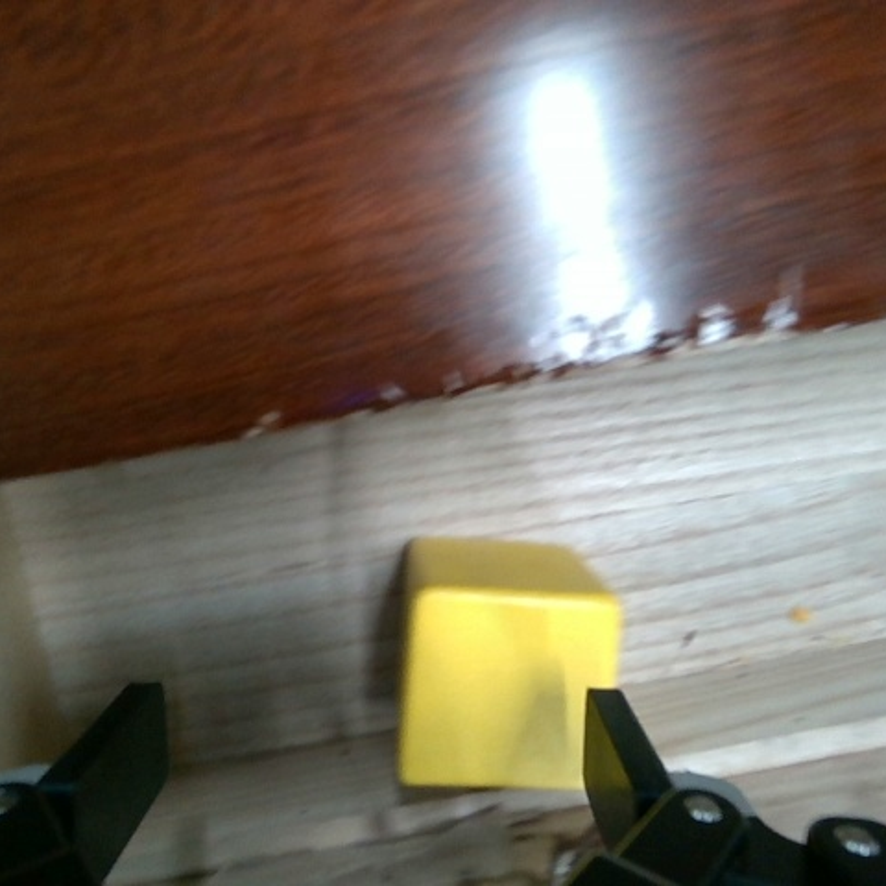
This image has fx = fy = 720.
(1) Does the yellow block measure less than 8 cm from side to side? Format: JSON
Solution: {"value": true}
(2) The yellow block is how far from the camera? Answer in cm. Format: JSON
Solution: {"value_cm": 16.6}
